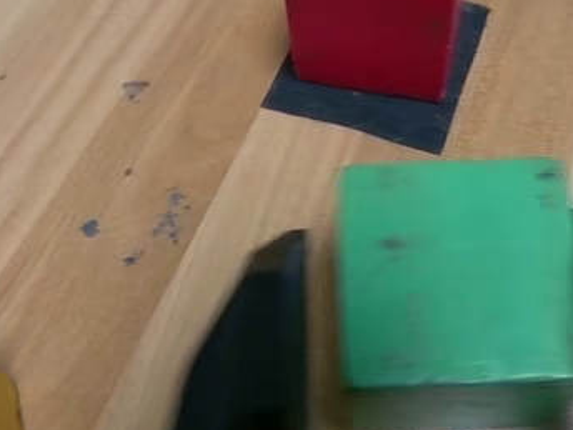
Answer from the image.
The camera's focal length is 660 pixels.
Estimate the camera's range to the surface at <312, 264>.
It's about 15.5 cm away.
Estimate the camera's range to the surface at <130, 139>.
It's about 17.7 cm away.
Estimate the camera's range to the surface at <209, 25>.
It's about 19.4 cm away.
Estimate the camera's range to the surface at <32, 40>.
It's about 19.7 cm away.
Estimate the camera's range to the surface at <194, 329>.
It's about 15.0 cm away.
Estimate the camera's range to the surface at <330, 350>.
It's about 14.1 cm away.
